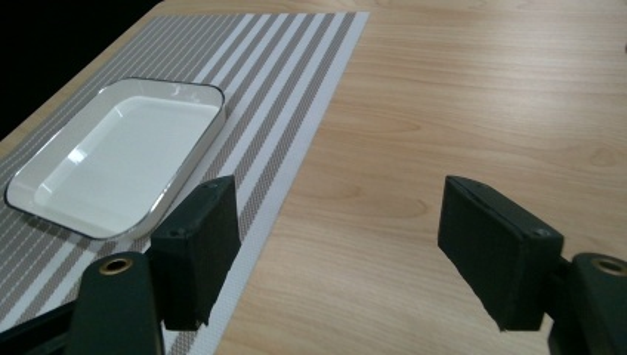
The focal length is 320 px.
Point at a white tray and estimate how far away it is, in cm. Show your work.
Position in the image: (101, 181)
Edges: (67, 227), (164, 82)
Apparent size = sqrt((164 - 67)**2 + (227 - 82)**2) = 174 px
Physical size ~ 15.4 cm
Depth = focal length * physical size / apparent size = 320 * 15.4 / 174 = 28.3 cm
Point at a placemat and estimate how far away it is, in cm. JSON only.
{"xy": [272, 56], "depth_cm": 31.4}
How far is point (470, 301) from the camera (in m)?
0.157
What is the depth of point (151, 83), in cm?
31.8
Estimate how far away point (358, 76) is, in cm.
27.0
